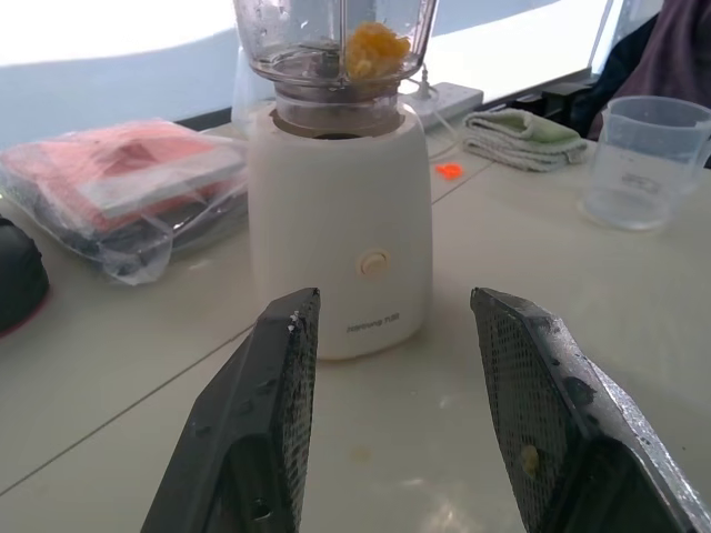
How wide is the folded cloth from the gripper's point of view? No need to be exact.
The physical width of the folded cloth comes out to 3 inches.
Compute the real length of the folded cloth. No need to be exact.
A ruler laid along the folded cloth would read about 6 inches.
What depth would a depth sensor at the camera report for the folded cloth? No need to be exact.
From where the picture was taken, the folded cloth is about 22 inches away.
